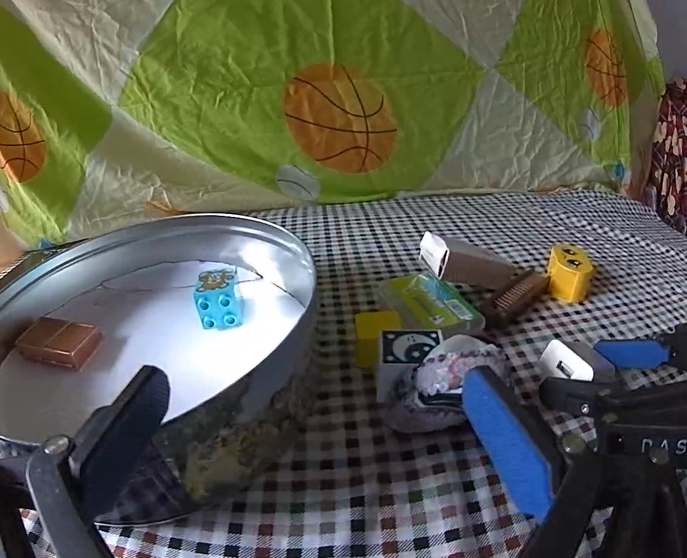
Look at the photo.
Depth to the surface at <113, 298>, please. Reply in plain English. 288 mm or so.
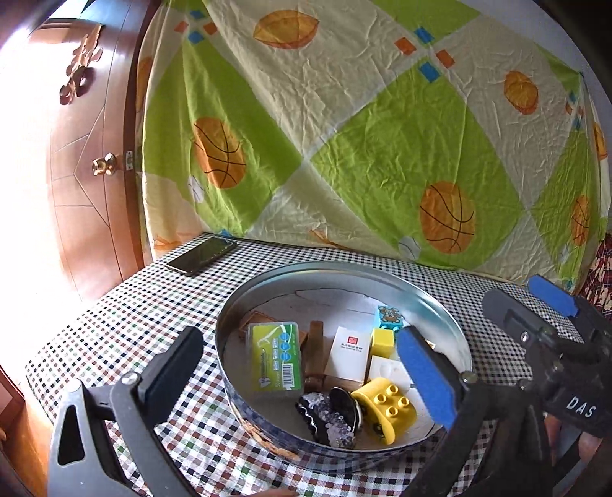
Depth to the surface at <408, 349>, please. Reply in plain English. 96 mm or so.
